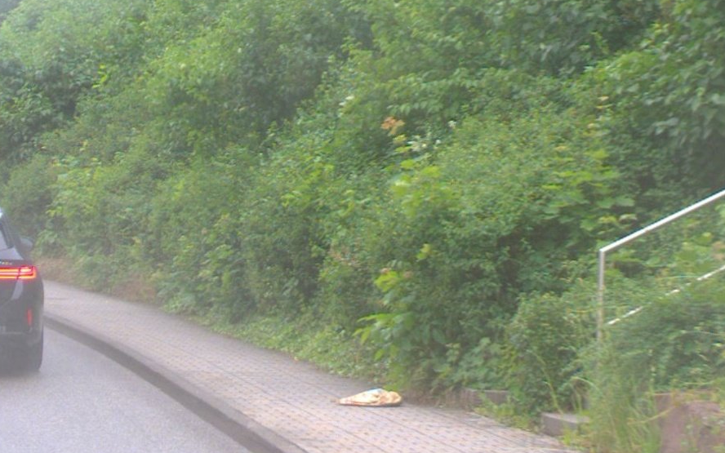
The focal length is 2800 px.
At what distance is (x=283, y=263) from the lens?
28.2m

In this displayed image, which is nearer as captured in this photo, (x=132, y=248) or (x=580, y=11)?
(x=580, y=11)

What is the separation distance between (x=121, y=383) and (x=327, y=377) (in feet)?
5.99

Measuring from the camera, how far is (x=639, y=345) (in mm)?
16608

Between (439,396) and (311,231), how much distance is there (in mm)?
6333

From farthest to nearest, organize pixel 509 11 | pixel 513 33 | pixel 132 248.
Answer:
1. pixel 132 248
2. pixel 513 33
3. pixel 509 11

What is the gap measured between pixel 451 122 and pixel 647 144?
4.20 meters

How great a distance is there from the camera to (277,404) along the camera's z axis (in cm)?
1954

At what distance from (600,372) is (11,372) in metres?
7.93

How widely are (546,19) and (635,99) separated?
103 inches

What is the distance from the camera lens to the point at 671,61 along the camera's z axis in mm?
21322

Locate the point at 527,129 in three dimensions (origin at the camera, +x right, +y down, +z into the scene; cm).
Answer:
(131, -77, 2228)

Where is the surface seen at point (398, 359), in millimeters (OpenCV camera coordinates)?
(304, 1107, 23414)

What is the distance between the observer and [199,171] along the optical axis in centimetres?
3510

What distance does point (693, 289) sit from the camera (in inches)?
657

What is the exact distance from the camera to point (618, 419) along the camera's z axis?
1698 centimetres

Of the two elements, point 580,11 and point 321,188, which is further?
point 321,188

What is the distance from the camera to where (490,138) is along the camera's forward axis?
76.7 feet

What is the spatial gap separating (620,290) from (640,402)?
0.73 m

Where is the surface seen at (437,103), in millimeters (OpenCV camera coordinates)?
(665, -1091, 24909)

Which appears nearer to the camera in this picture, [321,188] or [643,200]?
[643,200]

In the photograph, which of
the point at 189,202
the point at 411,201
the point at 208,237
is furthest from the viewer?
the point at 189,202

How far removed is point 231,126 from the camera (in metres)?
33.2
